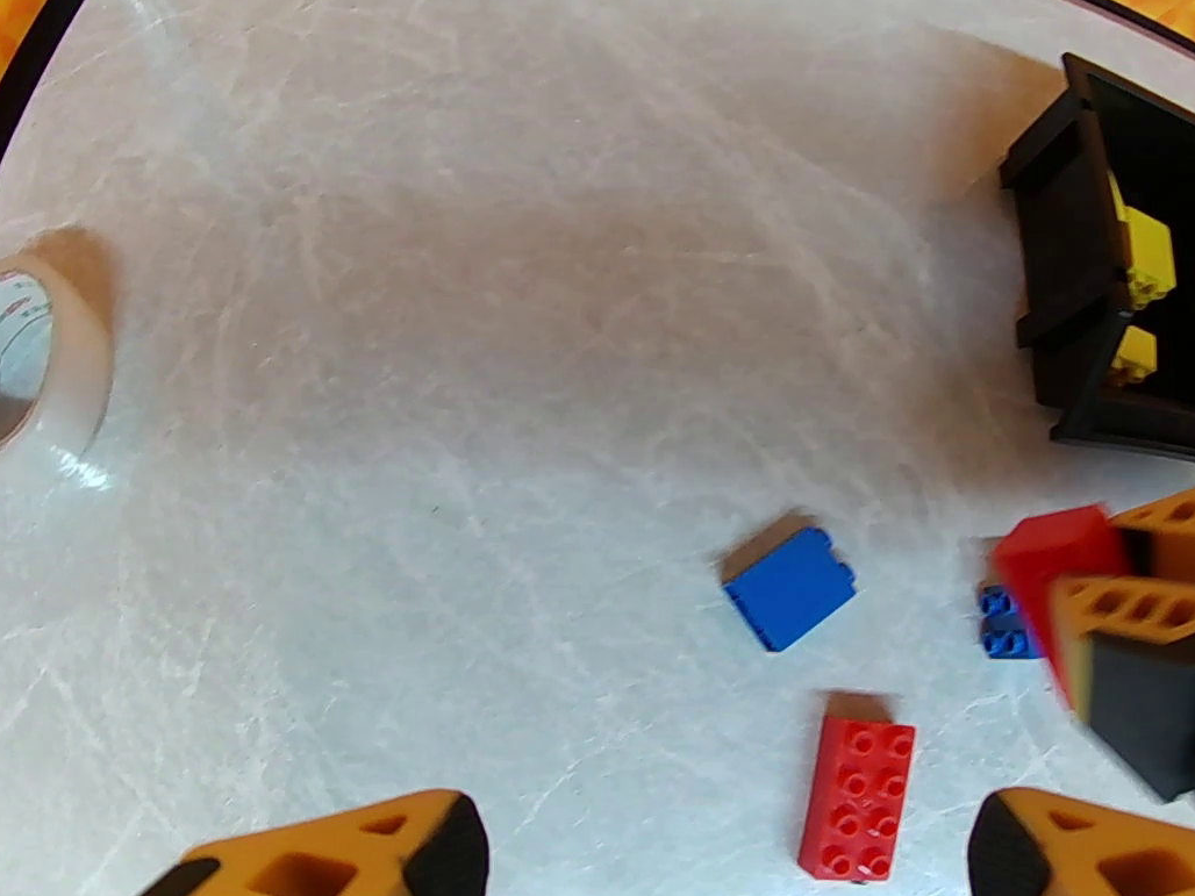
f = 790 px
[request] Tapping the blue lego at <798, 585> on its left side as the camera sees it: will that move the blue lego at <798, 585> away from the white tape roll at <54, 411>?
[reply] Yes.
[request] Reading this image like a line of Arabic text, which would you reach first, the blue lego at <798, 585> or the white tape roll?
[reply] The blue lego.
[request] If the black container at <1170, 159> is the target, which direction of camera turn would worsen the aim, left or right?
[reply] Left.
[request] With image rows numbered from the top starting at zero, is the row number of the white tape roll smaller than that of the blue lego at <798, 585>?
[reply] Yes.
